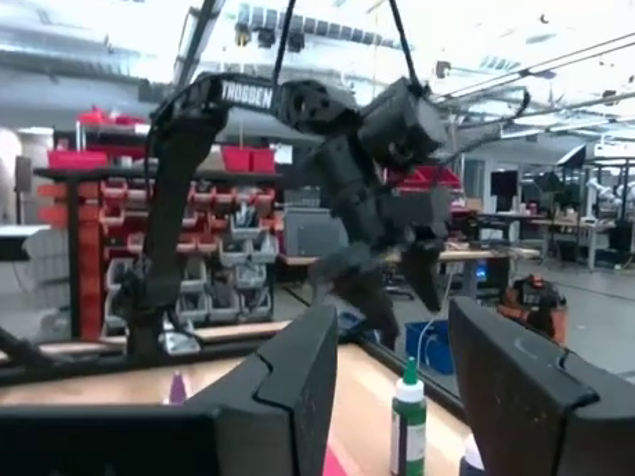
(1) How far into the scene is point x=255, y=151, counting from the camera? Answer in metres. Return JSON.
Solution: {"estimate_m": 2.45}
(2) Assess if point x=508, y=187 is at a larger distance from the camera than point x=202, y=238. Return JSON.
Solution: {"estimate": true}
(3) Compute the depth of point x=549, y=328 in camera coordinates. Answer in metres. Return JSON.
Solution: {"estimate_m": 2.75}
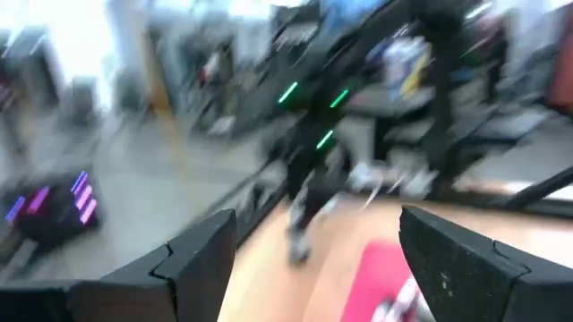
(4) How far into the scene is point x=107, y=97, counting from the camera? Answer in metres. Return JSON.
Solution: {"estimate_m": 4.23}
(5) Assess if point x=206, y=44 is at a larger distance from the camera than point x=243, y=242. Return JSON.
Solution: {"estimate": true}
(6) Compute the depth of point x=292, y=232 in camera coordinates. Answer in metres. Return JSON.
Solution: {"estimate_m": 0.46}
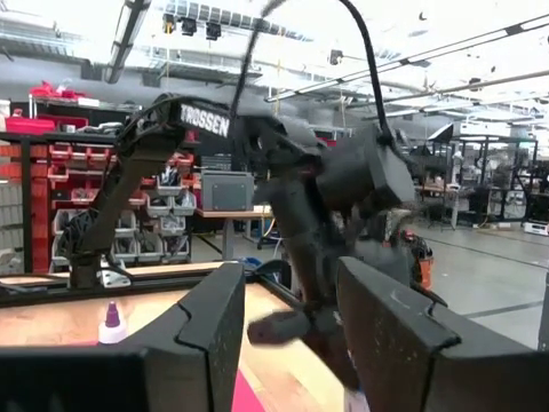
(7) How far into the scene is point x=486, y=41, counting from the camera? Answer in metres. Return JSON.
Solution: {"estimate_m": 4.65}
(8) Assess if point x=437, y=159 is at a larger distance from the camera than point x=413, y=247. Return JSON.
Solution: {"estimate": true}
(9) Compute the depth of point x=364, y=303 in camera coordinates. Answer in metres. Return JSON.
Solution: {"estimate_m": 0.09}
